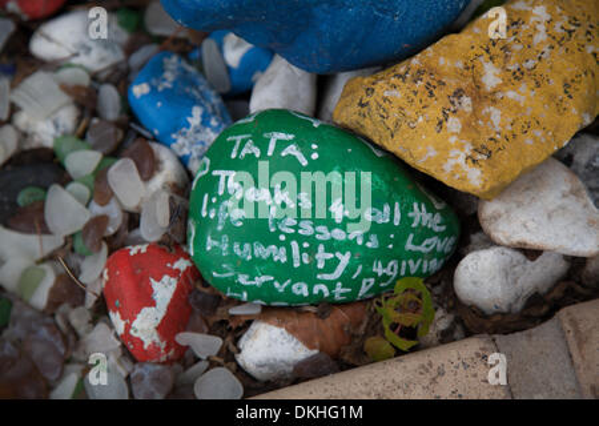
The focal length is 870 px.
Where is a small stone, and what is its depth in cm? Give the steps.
Pixel: (179, 107)
Edge pixels: (148, 63), (206, 148)
Span in pixels = sqrt((206 - 148)**2 + (148 - 63)**2) = 103 px
Actual span ~ 5.9 cm
Distance = focal length * actual span / span in pixels = 870 * 5.9 / 103 = 49.8 cm
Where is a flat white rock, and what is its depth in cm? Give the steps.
Pixel: (505, 278)
Edge pixels: (454, 286), (567, 269)
Span in pixels = sqrt((567 - 454)**2 + (286 - 269)**2) = 114 px
Actual span ~ 5.7 cm
Distance = focal length * actual span / span in pixels = 870 * 5.7 / 114 = 43.5 cm
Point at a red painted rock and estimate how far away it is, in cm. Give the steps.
Pixel: (149, 298)
Edge pixels: (145, 245), (155, 361)
Span in pixels = sqrt((155 - 145)**2 + (361 - 245)**2) = 116 px
Actual span ~ 6.1 cm
Distance = focal length * actual span / span in pixels = 870 * 6.1 / 116 = 45.8 cm
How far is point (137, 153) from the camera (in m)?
0.494
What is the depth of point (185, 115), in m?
0.497
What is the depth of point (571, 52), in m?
0.419
